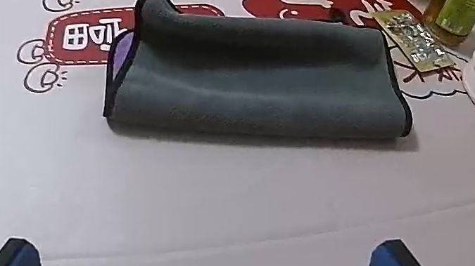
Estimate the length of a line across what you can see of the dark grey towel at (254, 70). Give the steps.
Physical size ~ 31.6 cm
Endpoints: (107, 57), (398, 83)
Size in pixels = sqrt((398 - 107)**2 + (83 - 57)**2) = 292 px
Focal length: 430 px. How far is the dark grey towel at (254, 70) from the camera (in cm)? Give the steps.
Depth = focal length * physical size / size in pixels = 430 * 31.6 / 292 = 46.5 cm
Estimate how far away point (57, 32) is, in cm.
47.6
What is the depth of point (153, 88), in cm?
39.0
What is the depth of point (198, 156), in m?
0.390
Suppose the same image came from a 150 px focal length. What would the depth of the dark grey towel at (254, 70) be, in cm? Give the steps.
Depth = focal length * physical size / size in pixels = 150 * 31.6 / 292 = 16.2 cm
